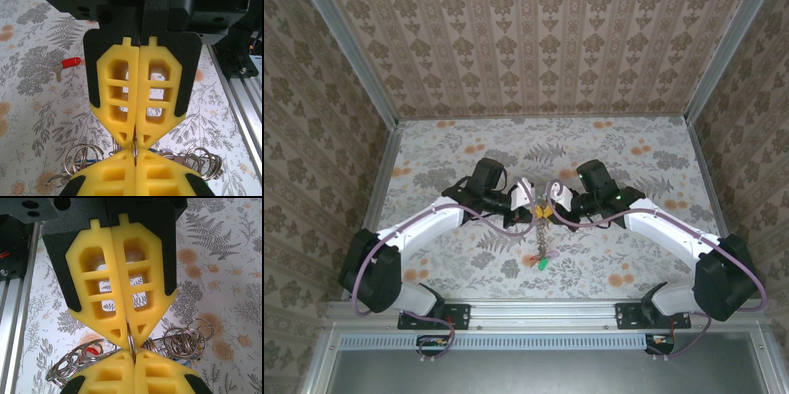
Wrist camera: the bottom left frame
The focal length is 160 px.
Input: Identify whether the rail at pixel [12, 304] is left or right of the gripper in the image.
Output: Left, as far as I can tell.
Input: Can you tell how far the rail at pixel [12, 304] is from the camera? A rough figure will do.
Output: That's 30 centimetres.
